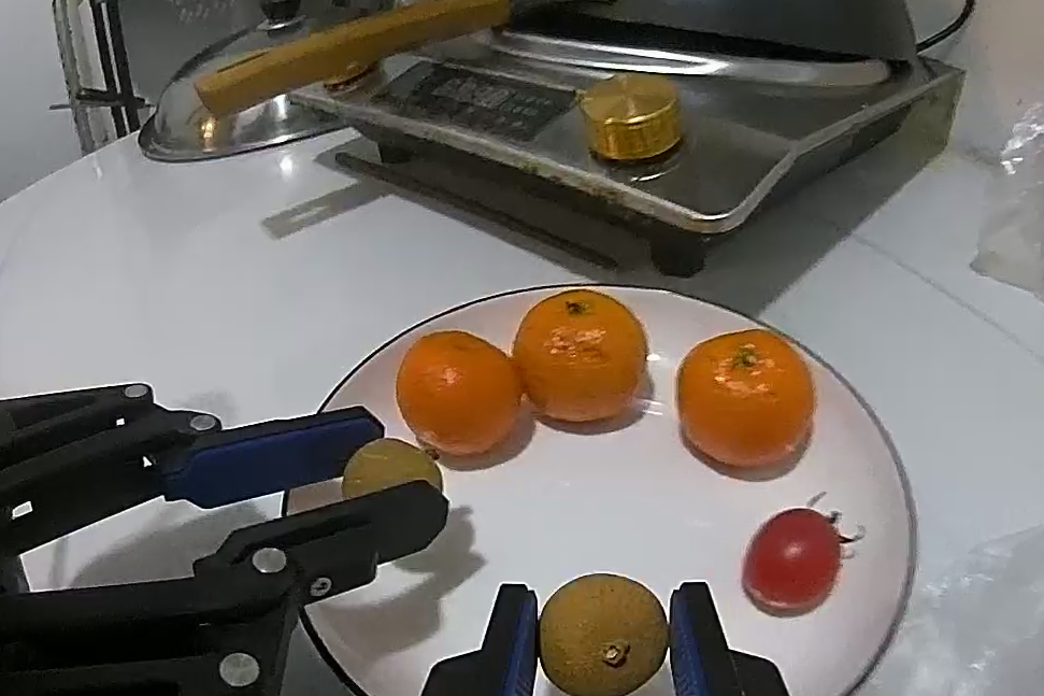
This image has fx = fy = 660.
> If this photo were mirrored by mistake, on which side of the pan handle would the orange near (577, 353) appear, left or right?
left
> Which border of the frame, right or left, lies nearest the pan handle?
left
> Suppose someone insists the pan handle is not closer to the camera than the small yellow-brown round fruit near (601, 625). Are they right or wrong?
right
